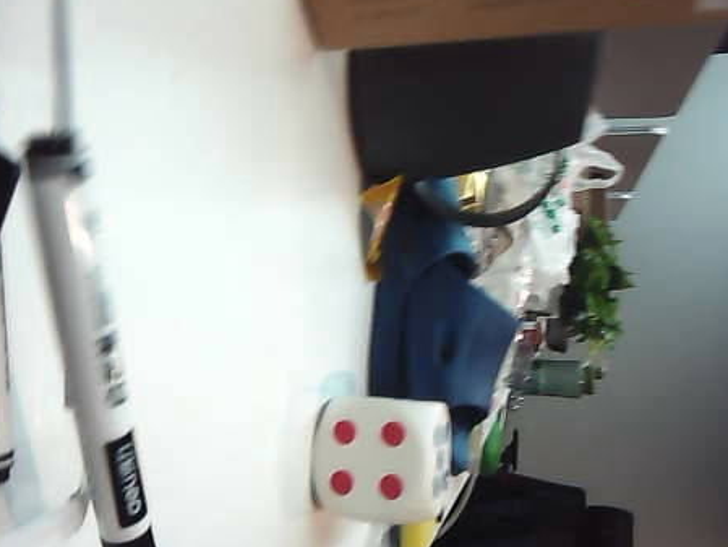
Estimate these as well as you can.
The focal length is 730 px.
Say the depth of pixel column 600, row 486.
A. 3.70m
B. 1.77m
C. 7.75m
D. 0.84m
A
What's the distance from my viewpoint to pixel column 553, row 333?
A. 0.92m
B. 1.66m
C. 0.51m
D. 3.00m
B
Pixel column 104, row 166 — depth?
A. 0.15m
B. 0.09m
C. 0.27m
C
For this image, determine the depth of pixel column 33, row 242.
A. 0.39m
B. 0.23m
B
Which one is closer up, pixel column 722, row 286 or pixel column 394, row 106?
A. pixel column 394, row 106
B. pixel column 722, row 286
A
